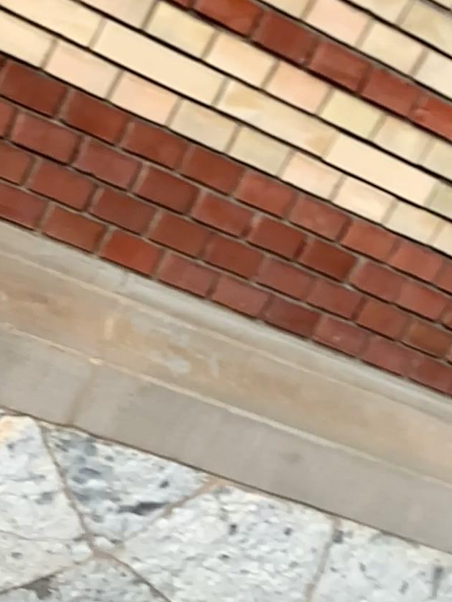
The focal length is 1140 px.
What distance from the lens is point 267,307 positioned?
7.59 feet

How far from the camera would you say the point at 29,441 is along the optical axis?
2.20m

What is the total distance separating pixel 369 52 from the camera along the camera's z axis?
2099 millimetres

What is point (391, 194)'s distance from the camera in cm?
226

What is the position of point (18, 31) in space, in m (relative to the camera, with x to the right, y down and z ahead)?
(-0.36, -0.46, 1.92)

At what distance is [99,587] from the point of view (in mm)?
2421

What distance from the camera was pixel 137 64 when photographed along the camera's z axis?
1999mm

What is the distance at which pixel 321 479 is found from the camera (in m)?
2.43

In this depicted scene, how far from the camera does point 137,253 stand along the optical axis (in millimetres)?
2183

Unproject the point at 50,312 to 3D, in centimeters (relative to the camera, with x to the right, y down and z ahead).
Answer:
(-33, 2, 213)

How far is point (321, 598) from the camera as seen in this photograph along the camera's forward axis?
102 inches

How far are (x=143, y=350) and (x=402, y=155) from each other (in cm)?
63

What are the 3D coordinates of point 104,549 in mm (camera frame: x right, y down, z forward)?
(-248, 509, 2378)
